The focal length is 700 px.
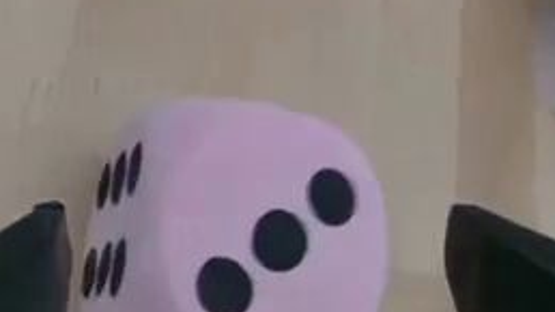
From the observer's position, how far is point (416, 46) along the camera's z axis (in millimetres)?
342

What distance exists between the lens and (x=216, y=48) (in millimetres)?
292

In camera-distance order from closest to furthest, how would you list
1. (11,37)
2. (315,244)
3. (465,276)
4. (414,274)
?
(465,276) < (315,244) < (11,37) < (414,274)

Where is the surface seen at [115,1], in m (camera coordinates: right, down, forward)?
(-0.066, -0.063, 0.276)

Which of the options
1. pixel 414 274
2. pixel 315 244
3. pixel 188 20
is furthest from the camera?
pixel 414 274

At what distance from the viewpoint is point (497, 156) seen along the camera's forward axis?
1.153ft

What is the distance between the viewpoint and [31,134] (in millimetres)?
250

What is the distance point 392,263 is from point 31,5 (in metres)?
0.185

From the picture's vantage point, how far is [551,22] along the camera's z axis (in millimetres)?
388

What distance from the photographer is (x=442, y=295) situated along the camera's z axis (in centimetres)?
32.0

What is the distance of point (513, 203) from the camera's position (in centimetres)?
35.0

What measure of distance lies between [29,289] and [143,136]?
0.127 meters

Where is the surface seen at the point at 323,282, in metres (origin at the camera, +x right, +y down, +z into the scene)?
(0.012, 0.036, 0.204)

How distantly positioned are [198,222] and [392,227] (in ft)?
0.470

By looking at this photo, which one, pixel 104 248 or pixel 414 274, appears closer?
pixel 104 248

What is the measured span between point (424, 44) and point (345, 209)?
15.9 centimetres

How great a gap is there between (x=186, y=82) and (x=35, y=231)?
196 millimetres

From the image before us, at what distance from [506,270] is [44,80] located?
8.07 inches

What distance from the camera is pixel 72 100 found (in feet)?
0.852

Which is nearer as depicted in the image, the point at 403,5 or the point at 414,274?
the point at 414,274

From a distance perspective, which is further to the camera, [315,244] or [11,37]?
[11,37]

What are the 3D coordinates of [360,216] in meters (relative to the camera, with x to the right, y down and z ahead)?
(0.024, 0.018, 0.214)

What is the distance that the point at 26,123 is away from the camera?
25.0 centimetres
